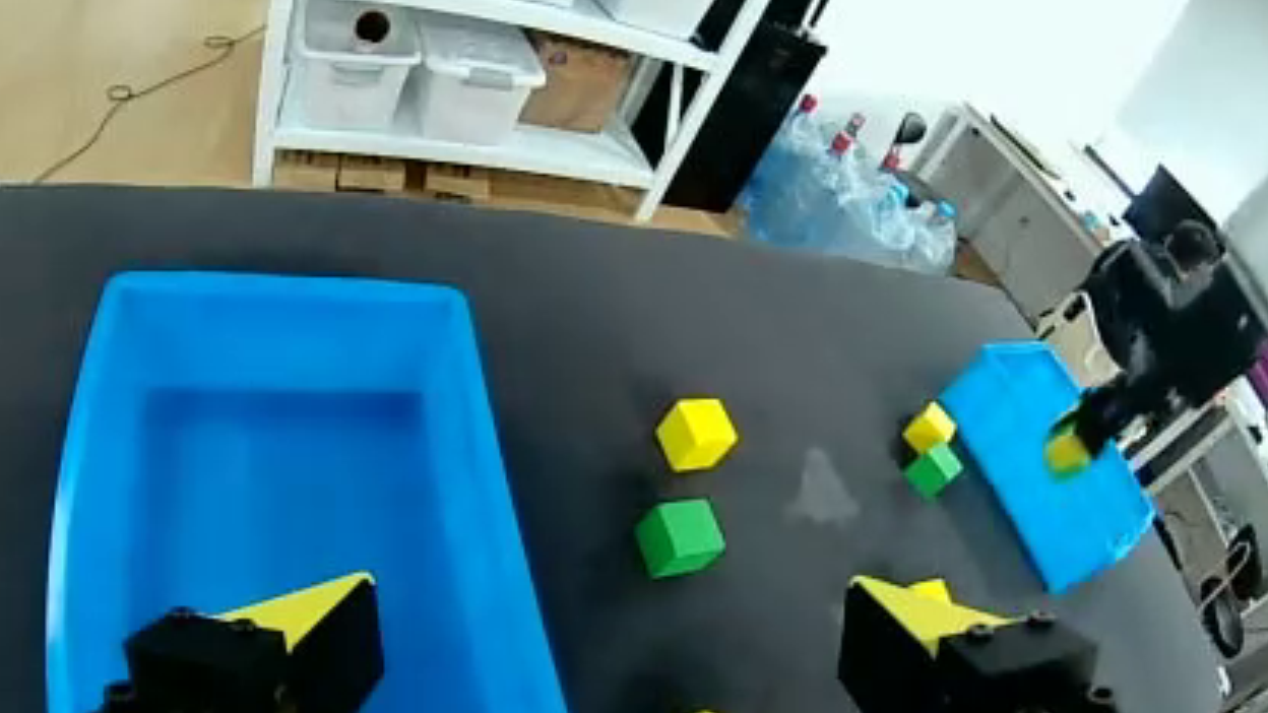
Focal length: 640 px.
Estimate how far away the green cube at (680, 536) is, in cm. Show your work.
True size ≈ 4.1 cm
Edges: (640, 550), (718, 524)
Size in pixels = √((718 − 640)² + (550 − 524)²) = 82 px
Depth = focal length × true size ÷ size in pixels = 640 × 4.1 ÷ 82 = 32.0 cm
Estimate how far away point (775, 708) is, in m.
0.286
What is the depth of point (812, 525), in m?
0.381
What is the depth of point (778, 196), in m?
2.003
